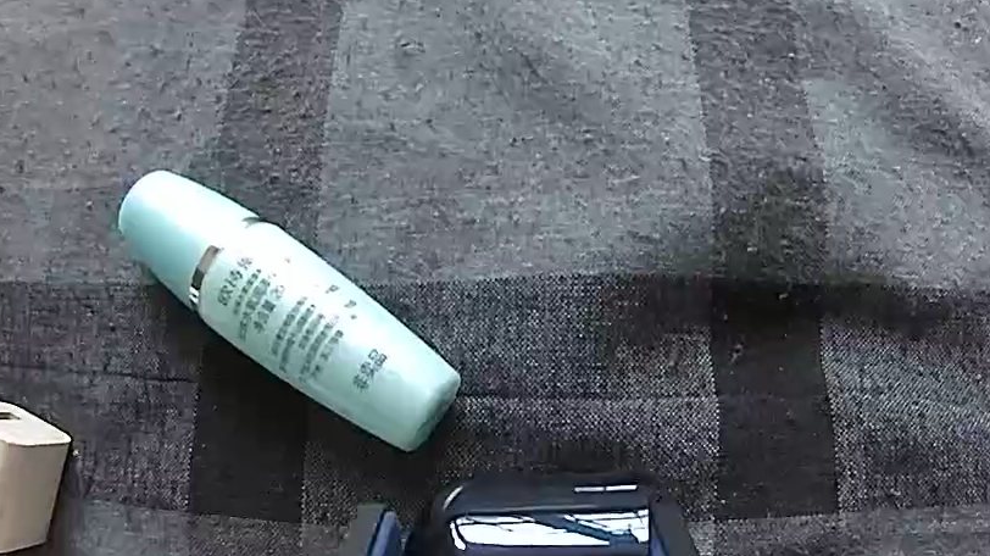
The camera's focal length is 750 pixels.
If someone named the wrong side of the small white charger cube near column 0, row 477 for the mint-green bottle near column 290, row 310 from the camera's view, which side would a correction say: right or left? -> right
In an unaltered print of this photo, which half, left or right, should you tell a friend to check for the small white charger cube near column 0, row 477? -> left
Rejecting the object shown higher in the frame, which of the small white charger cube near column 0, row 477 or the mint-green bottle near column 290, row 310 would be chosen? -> the small white charger cube
